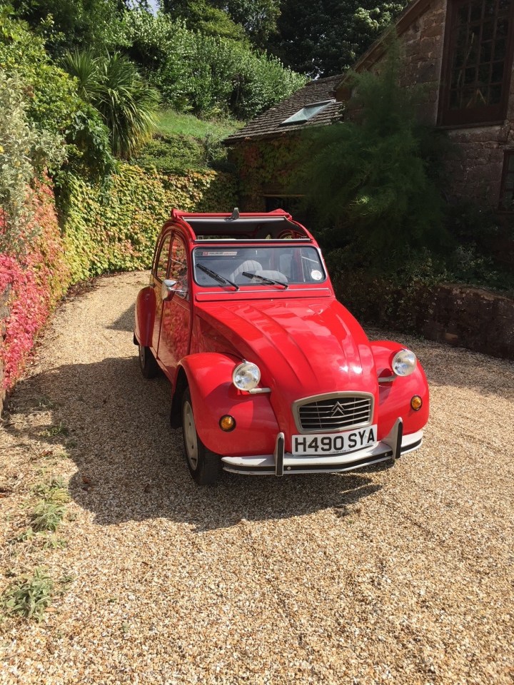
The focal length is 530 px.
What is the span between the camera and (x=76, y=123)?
34.6ft

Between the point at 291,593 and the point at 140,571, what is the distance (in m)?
0.89

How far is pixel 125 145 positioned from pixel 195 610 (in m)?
13.2

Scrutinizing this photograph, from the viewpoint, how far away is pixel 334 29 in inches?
1356

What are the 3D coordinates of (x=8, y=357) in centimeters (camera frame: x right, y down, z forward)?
(-279, 17, 591)

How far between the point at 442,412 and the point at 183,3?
35302 mm

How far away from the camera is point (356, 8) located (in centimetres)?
3378

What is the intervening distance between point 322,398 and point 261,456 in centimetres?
57

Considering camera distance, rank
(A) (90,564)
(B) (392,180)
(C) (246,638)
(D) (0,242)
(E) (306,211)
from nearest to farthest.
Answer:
1. (C) (246,638)
2. (A) (90,564)
3. (D) (0,242)
4. (B) (392,180)
5. (E) (306,211)

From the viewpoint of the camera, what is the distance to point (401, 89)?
1011 cm

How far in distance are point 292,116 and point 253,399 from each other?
51.3ft

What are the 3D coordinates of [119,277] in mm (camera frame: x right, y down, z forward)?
(-3645, -1714, 13938)

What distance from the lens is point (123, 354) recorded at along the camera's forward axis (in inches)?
300

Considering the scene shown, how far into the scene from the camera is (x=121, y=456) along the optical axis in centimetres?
451

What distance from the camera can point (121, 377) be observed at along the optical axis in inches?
259

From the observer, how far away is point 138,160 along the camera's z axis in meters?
17.2

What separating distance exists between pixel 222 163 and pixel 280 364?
52.4ft

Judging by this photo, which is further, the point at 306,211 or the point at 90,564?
the point at 306,211

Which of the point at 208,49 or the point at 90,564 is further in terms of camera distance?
the point at 208,49

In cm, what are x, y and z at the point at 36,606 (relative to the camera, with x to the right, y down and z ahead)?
(-114, 137, 272)

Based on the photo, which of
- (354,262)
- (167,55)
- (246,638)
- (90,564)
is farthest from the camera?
(167,55)

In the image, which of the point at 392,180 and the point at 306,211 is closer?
the point at 392,180

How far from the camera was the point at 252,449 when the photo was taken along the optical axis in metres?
3.55
